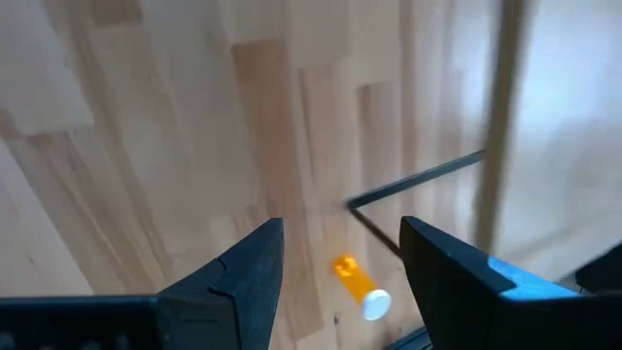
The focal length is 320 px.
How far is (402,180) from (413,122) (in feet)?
0.187

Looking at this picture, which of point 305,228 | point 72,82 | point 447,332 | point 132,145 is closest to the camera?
point 447,332

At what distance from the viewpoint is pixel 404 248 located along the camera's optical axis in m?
0.101

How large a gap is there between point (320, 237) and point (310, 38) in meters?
0.167

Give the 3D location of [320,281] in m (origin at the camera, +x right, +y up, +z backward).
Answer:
(0.003, -0.104, -0.307)

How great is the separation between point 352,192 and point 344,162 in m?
0.031

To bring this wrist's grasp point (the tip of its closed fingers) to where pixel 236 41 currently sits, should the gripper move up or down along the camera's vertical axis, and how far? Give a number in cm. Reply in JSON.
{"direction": "up", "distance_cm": 10.3}

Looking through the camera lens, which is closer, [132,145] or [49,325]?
[49,325]

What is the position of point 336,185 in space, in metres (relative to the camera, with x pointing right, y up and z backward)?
(0.017, -0.009, -0.273)

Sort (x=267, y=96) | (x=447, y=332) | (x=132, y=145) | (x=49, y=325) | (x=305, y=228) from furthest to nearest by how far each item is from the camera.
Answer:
(x=305, y=228) > (x=267, y=96) > (x=132, y=145) > (x=447, y=332) > (x=49, y=325)

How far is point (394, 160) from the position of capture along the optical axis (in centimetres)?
29.2

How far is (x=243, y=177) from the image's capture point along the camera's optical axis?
23.4 centimetres

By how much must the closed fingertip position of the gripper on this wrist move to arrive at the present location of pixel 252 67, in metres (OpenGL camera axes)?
(-0.054, 0.090, -0.099)

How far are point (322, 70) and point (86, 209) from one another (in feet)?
0.596

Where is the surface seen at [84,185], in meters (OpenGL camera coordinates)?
(-0.143, -0.006, -0.191)

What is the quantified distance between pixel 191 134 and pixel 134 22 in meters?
0.070

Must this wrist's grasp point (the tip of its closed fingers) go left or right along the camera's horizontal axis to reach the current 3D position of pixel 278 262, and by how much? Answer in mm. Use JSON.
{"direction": "left", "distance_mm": 22}

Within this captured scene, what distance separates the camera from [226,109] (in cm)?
21.1

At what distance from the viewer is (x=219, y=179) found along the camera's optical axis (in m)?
0.226

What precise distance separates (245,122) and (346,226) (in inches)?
5.42

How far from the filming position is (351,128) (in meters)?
0.259

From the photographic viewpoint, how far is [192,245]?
0.236 meters

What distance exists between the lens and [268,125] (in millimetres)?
227

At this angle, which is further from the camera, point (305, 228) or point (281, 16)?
point (305, 228)

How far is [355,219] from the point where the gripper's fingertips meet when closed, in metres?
0.191

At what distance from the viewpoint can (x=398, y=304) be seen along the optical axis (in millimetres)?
381

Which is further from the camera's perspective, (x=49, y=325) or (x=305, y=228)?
(x=305, y=228)
